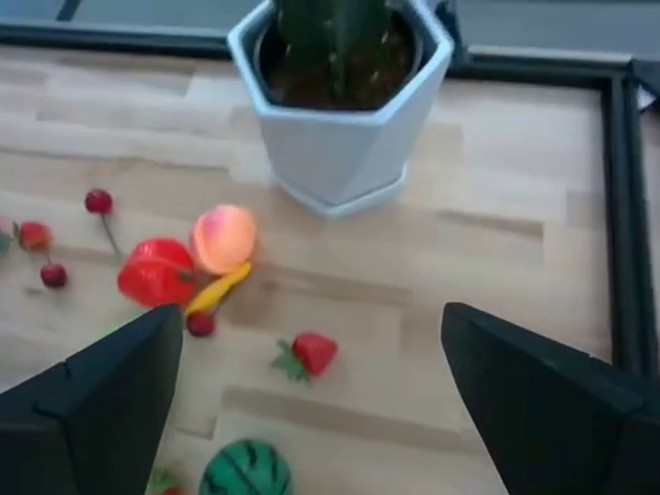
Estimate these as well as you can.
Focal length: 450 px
Tell me the end-effector-frame translation to the striped melon ball located at [246, 469]. A rough figure will do. -> Left by 33 millimeters, down by 178 millimeters and forward by 119 millimeters.
Please report the left/right offset of the orange ball located at [224, 227] from the gripper. A rough figure will do. -> Left by 57 millimeters.
Side of the red berry located at [99, 201] with respect to the end effector: left or right? -> Left.
How far should I advance the hand so its fingertips are level with the orange ball located at [224, 227]? A rough figure will do. -> 247 millimeters.
